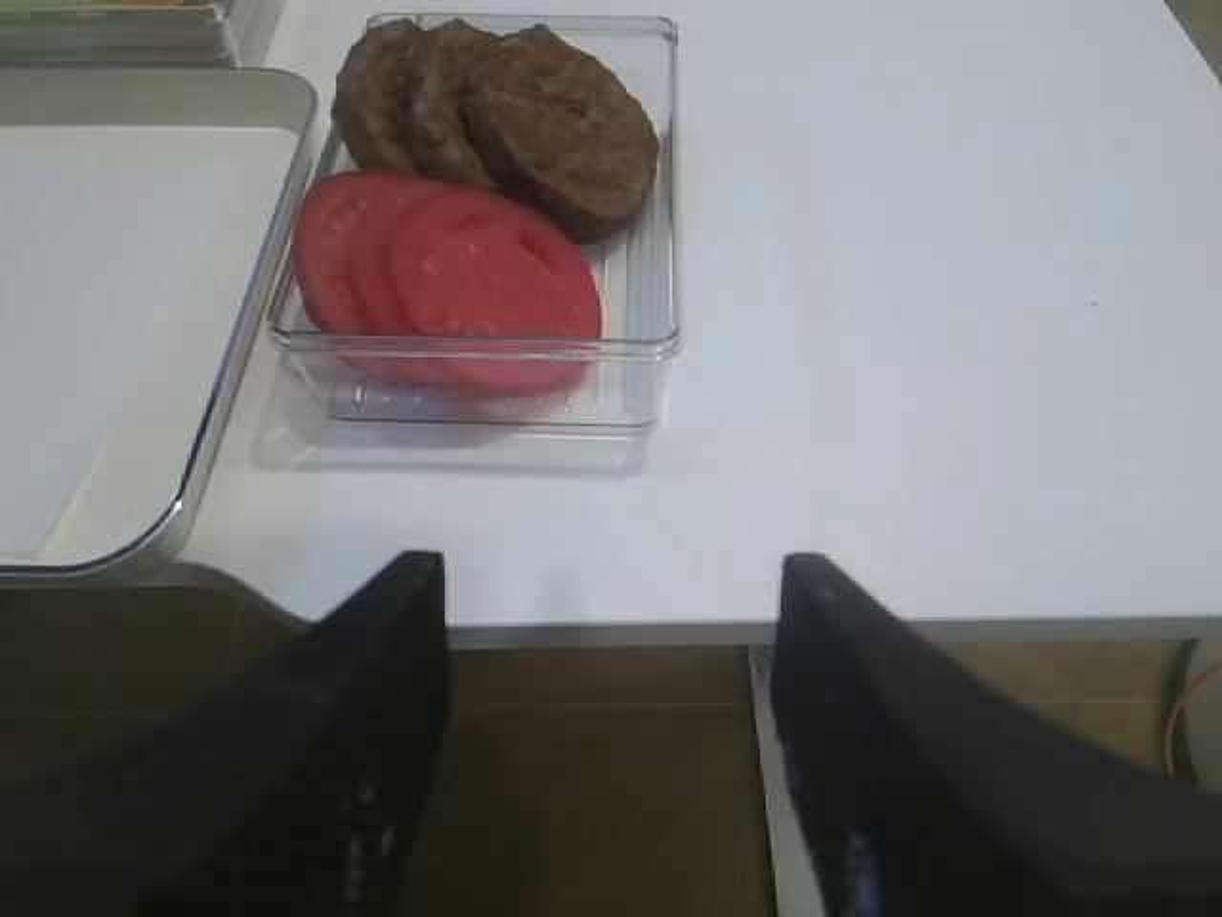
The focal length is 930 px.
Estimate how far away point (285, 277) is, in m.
0.301
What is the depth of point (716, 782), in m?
0.941
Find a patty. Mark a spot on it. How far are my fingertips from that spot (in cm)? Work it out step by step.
Where the fingertips would meet: at (612, 620), depth ≈ 12.2 cm
Patty: at (566, 142), depth ≈ 35.4 cm
Forward = object depth − fingertip depth = 35.4 − 12.2 = 23.2 cm
Right of the fingertips ≈ -1.9 cm
Down from the fingertips ≈ -13.4 cm
Total distance = √(forward² + right² + down²) = √(23.2² + (-1.9)² + (-13.4)²) = 26.9 cm
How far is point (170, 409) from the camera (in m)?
0.330
